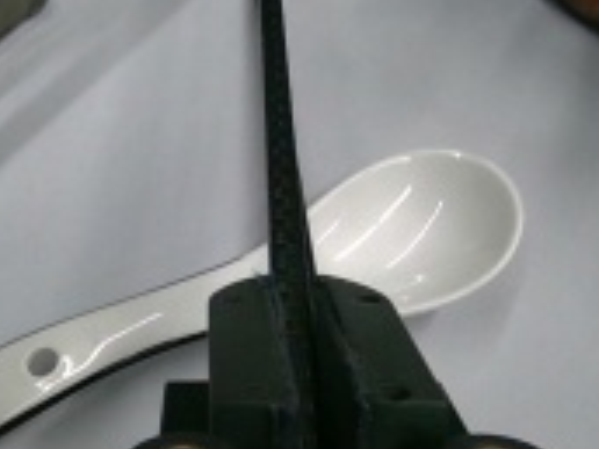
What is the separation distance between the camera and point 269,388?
7.8cm

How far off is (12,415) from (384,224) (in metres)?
0.098

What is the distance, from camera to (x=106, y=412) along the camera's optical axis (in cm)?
15.1

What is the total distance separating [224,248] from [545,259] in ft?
0.285

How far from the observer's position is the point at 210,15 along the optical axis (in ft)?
0.792

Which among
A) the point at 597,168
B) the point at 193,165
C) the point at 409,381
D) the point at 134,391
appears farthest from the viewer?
the point at 597,168

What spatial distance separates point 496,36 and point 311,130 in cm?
8.9

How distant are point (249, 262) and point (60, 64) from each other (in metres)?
0.089

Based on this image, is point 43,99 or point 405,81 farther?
point 405,81

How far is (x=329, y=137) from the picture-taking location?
0.719 ft

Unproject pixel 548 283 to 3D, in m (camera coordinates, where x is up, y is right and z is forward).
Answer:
(-0.016, 0.064, 0.204)

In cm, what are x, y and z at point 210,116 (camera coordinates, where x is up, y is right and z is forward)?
(3.0, -2.5, 21.3)

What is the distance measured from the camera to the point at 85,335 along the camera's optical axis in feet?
0.481

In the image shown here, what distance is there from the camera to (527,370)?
0.605 ft

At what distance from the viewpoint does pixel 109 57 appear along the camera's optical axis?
21.9cm

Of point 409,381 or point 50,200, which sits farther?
point 50,200

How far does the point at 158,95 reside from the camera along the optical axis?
0.702ft

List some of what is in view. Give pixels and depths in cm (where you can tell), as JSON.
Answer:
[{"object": "white ceramic spoon", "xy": [391, 231], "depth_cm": 18.8}, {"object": "black chopstick", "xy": [276, 120]}]
